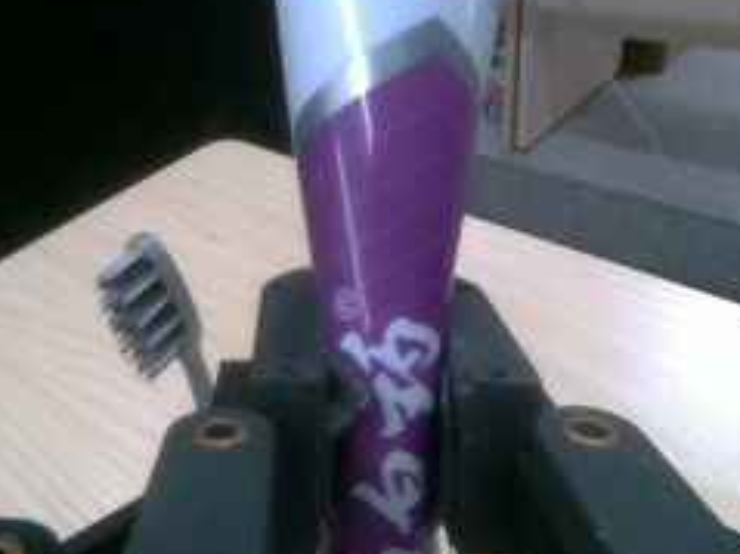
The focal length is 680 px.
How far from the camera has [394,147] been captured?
7.7 centimetres

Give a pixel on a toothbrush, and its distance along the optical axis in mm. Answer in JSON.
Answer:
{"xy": [156, 314], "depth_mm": 142}

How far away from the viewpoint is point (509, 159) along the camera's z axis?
5.689 ft

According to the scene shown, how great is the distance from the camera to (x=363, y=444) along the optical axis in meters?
0.079

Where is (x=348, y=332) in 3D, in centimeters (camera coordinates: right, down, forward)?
(-0.3, 0.6, 7.8)

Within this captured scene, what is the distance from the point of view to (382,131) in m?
0.077

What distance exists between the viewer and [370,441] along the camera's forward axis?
79 millimetres

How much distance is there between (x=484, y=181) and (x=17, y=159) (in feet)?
3.819

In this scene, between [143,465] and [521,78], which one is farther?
[521,78]

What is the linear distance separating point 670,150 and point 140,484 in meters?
1.647

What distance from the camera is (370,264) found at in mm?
78

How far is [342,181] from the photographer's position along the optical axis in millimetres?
77

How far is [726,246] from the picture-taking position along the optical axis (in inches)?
54.98

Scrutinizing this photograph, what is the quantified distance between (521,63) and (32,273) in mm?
1380

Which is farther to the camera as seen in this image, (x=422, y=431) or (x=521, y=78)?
(x=521, y=78)

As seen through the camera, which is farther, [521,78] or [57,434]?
[521,78]

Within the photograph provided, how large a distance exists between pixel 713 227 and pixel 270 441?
155.3 centimetres

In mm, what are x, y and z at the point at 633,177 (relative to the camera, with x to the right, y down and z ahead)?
(597, -227, 1606)
